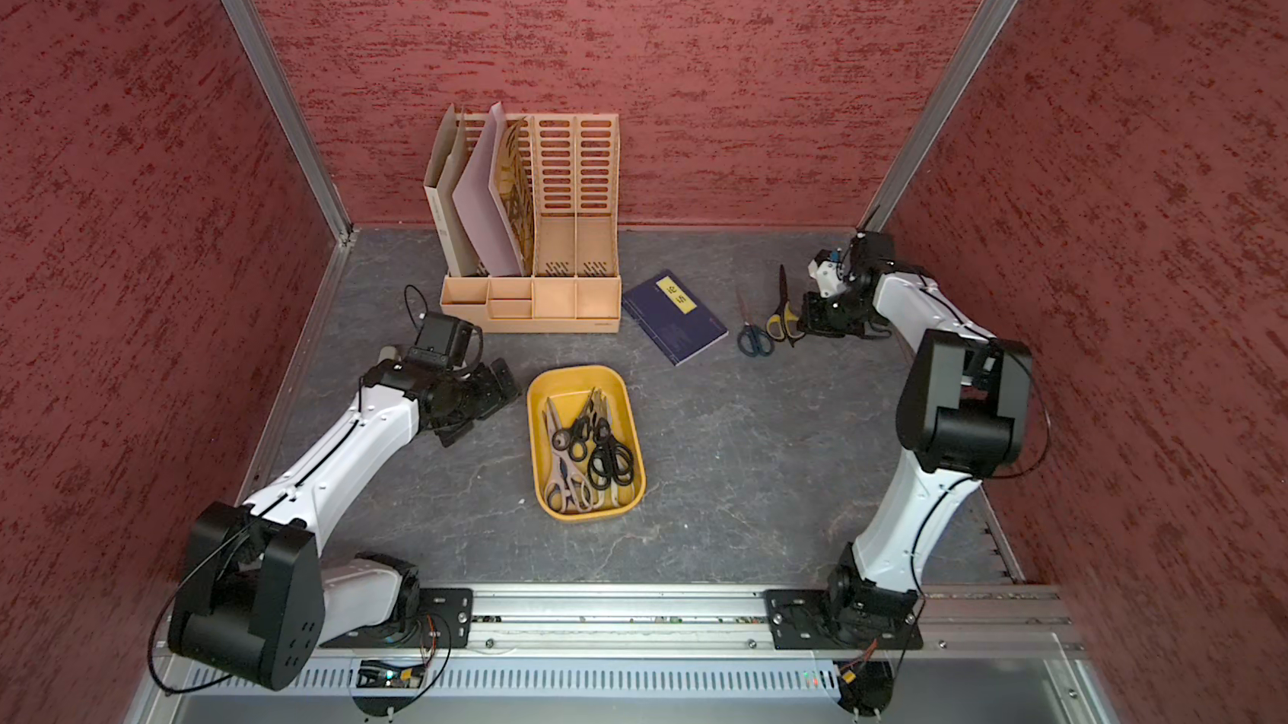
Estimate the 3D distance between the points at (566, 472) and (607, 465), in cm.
6.6
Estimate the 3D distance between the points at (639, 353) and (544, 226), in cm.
37.8
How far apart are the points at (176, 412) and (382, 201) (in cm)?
59.1
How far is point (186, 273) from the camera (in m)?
0.780
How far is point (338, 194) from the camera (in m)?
1.205
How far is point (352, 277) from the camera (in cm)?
114.6
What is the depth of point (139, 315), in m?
0.702
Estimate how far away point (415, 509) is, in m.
0.854
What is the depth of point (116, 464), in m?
0.668
